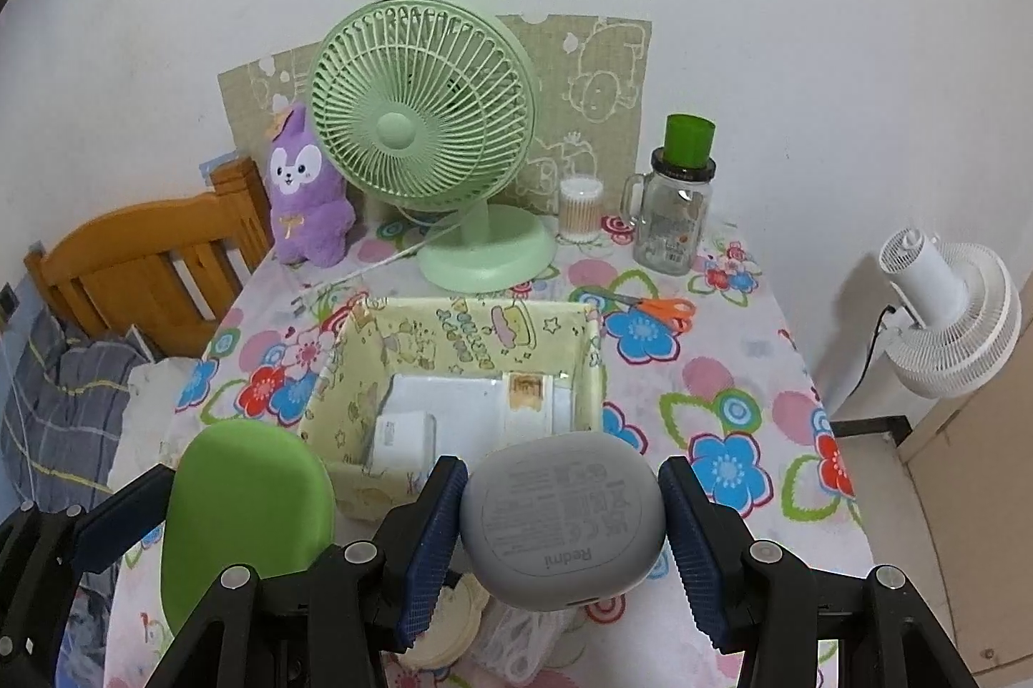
Input: From the viewpoint of someone looking back toward the camera, is the purple plush toy on their left or right?
Output: Right.
Input: Supposing the image were spun a quarter turn four times, would the green desk fan lie to the right or left of the green lid?
Output: Left.
Input: Suppose a detector swapped the horizontal pixel positions of the purple plush toy and the green lid, with x growing rightward. Would the x-value it gives the purple plush toy be too large or too small?
Output: Too large.
